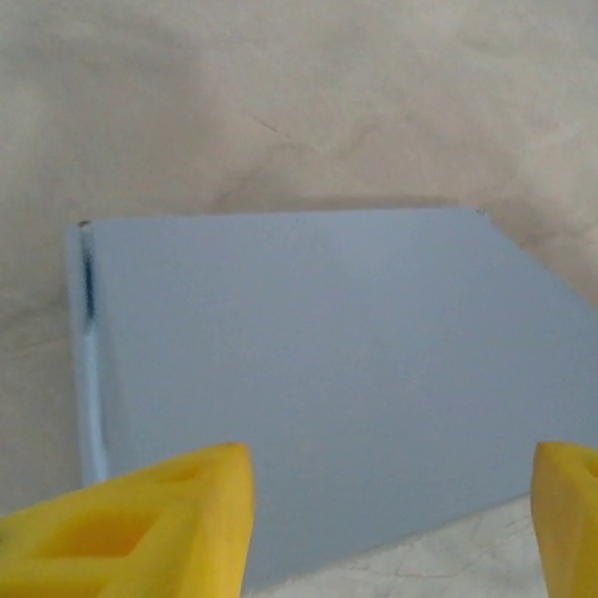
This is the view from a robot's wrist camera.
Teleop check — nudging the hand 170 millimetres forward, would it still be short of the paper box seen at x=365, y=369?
No.
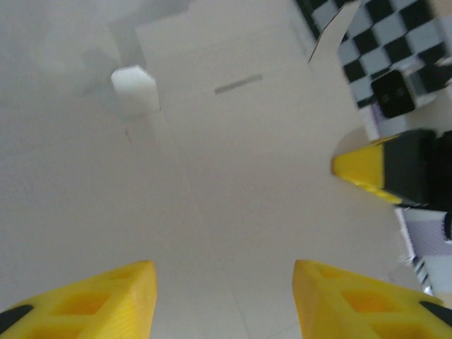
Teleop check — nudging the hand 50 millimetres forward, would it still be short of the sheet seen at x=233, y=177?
Yes.
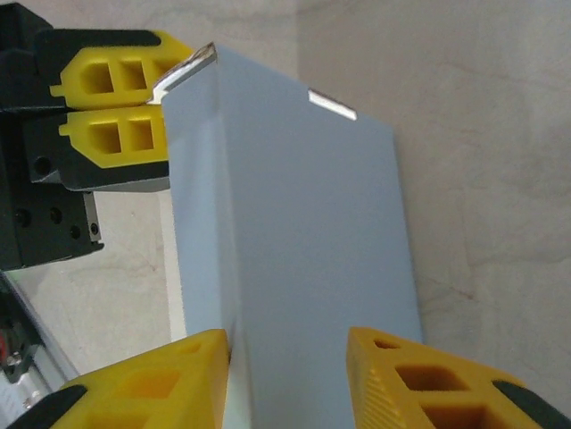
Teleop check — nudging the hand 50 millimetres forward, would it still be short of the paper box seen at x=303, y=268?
No.
